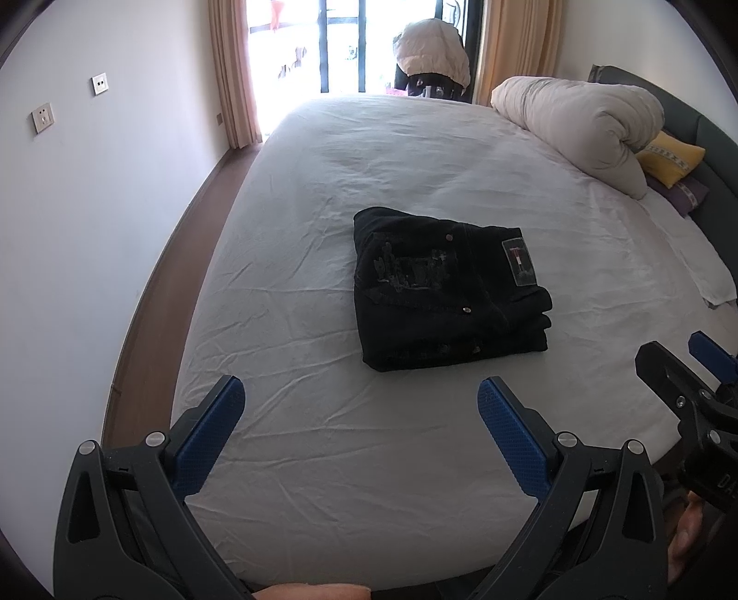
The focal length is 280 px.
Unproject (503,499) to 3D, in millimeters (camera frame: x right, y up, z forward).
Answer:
(167, -237, 253)

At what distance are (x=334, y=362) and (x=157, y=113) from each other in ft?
5.50

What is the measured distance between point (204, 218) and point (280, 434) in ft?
6.12

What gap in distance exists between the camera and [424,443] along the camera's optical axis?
30.2 cm

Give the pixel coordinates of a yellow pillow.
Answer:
[669, 158]

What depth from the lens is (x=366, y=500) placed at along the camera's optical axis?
26.0cm

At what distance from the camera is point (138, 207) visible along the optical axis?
1085 millimetres

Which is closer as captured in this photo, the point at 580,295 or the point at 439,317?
the point at 439,317

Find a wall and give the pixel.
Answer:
(68, 230)

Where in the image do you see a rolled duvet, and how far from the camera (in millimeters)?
(576, 123), 758 millimeters

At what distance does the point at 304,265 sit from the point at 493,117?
144.4 cm

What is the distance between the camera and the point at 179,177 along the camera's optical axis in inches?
57.20

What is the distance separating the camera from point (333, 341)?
38.0 centimetres

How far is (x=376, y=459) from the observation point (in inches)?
11.45

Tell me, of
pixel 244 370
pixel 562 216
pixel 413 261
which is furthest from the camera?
pixel 562 216

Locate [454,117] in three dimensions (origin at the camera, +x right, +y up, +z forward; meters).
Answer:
(0.415, 0.840, 1.075)

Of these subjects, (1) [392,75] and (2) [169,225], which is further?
(1) [392,75]

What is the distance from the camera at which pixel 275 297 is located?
1.369 ft

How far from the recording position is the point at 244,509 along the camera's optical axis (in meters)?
0.24

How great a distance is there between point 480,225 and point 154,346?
1466mm
